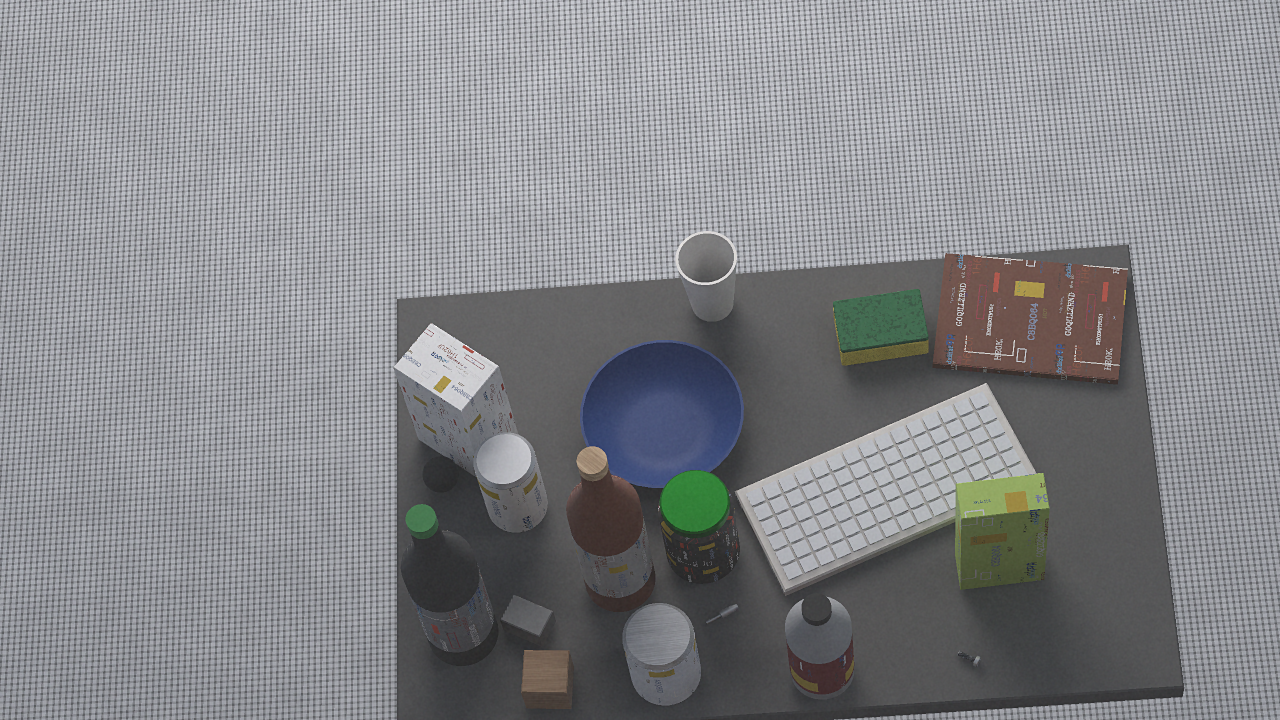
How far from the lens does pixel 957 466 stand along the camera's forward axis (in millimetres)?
3300

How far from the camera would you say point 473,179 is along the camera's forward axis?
431.9cm

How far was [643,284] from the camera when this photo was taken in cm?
345.4

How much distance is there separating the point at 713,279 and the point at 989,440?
363mm

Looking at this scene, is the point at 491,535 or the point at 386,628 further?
the point at 386,628

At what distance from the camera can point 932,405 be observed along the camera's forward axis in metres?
3.354

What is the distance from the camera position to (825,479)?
10.849 feet

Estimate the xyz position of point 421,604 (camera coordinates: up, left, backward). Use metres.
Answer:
(-0.248, 0.222, -3.126)

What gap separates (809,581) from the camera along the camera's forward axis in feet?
10.696

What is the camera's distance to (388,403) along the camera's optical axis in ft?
13.681

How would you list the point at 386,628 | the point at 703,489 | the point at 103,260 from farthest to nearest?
the point at 103,260, the point at 386,628, the point at 703,489

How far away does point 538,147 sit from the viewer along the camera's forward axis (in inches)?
170.59

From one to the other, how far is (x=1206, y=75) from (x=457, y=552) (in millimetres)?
1657

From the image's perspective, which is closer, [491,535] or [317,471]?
[491,535]

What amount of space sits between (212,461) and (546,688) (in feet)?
3.586

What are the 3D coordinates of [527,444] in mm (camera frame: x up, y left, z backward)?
(-89, 119, -3240)

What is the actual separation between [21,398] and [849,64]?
4.084ft
